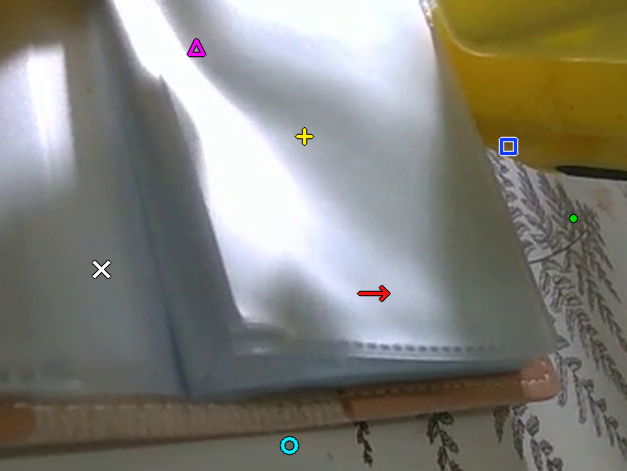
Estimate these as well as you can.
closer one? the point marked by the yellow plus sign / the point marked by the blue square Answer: point marked by the yellow plus sign
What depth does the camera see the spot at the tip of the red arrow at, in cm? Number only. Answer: 9.0
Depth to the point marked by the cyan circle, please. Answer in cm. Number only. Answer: 8.5
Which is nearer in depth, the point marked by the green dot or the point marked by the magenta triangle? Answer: point marked by the magenta triangle
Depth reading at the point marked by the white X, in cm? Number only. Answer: 7.0
